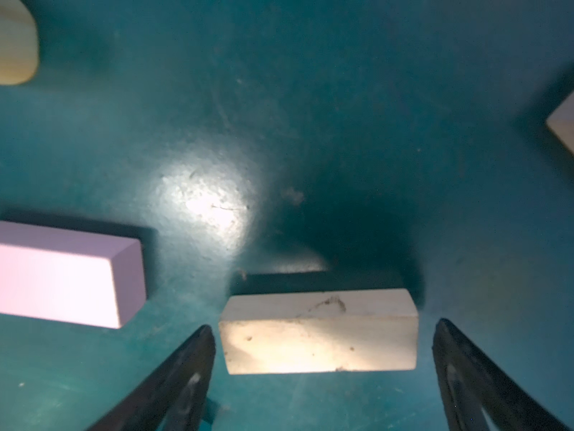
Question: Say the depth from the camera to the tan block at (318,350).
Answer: Roughly 9.2 centimeters from the viewpoint.

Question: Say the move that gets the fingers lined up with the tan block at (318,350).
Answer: I'd say 0.1 centimeters right and 0.2 centimeters down.

